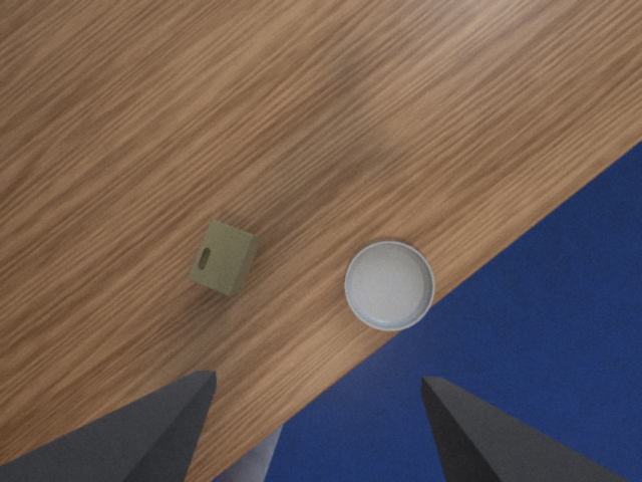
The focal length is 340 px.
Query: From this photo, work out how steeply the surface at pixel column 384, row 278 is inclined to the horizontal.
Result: 0°.
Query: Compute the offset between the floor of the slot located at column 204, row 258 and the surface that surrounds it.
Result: 0.7 centimetres.
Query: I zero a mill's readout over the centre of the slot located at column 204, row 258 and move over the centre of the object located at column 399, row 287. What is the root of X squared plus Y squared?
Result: 20.5 centimetres.
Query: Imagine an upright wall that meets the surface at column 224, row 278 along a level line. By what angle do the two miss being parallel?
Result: 90°.
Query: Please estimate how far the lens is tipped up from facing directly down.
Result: 5°.
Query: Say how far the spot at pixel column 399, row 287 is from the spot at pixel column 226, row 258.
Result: 19.9 centimetres.
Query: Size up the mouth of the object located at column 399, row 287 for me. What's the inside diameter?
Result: 9.6 centimetres.
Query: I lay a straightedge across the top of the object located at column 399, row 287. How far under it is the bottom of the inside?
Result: 1.3 centimetres.
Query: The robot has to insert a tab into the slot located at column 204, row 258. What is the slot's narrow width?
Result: 0.8 centimetres.
